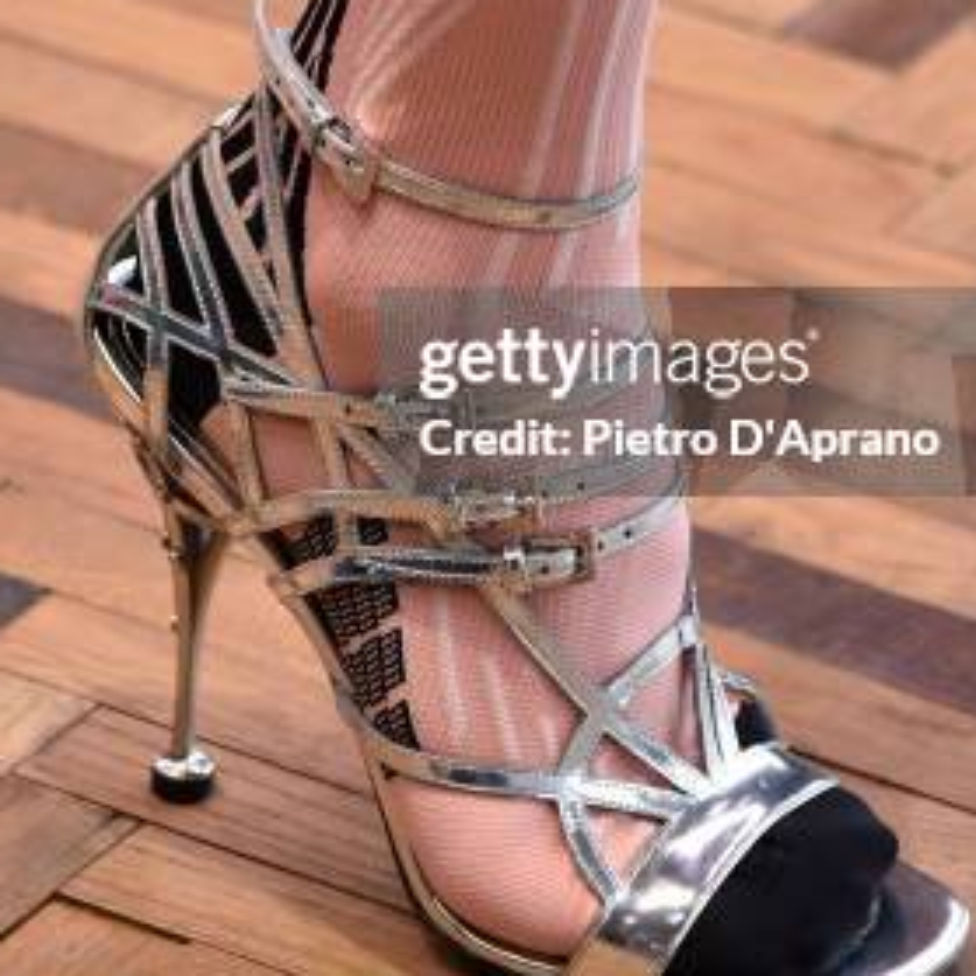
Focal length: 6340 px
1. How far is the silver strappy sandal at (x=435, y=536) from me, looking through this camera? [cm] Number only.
133.4
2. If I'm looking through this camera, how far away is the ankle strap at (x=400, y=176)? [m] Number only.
1.314
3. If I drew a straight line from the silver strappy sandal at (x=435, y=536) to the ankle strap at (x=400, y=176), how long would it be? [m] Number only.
0.079
